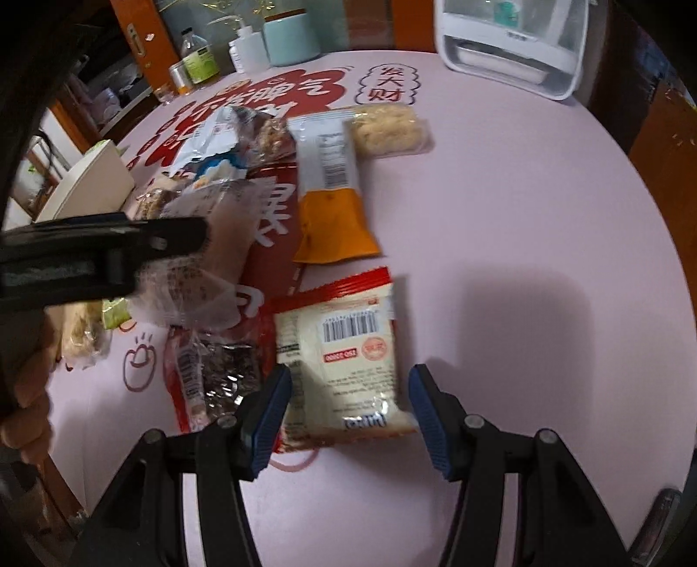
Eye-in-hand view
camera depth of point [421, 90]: 26 cm
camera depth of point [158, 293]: 13 cm
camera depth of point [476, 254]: 15 cm
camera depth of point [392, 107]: 19 cm
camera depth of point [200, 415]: 13 cm
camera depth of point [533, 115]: 23 cm
